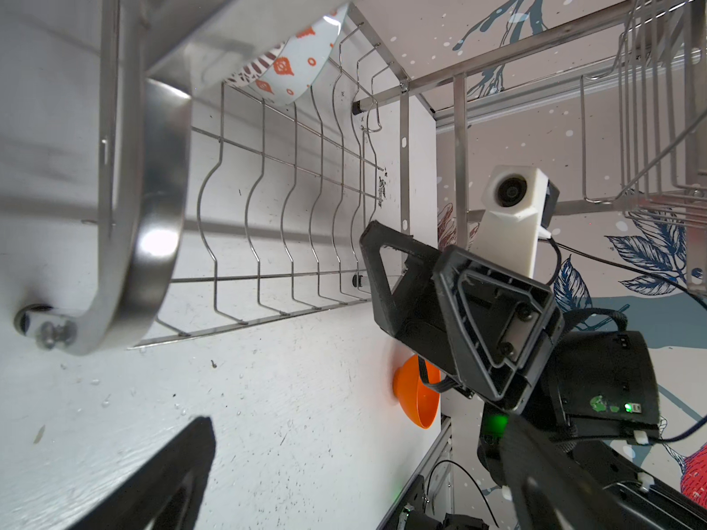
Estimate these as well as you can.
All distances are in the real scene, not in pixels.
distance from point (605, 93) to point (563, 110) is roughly 7.2 centimetres
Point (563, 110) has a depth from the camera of 63.8 centimetres.
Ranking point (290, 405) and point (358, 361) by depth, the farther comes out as point (358, 361).
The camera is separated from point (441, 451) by 70.4 centimetres.
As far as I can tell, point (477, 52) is 56.6 centimetres from the camera.
